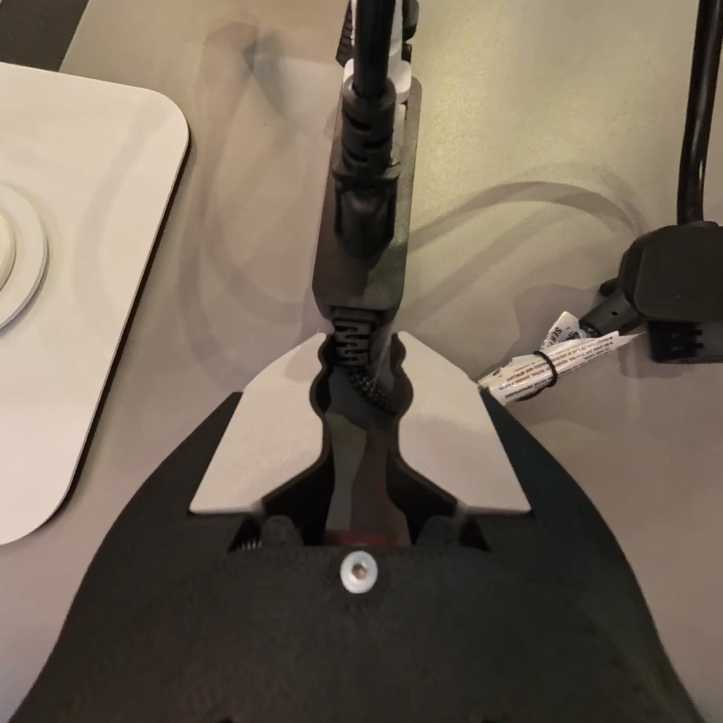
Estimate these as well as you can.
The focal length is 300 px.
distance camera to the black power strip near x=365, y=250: 0.122 m
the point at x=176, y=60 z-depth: 0.170 m
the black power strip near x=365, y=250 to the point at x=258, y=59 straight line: 0.148 m
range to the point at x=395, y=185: 0.104 m
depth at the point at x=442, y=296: 0.151 m
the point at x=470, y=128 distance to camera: 0.167 m
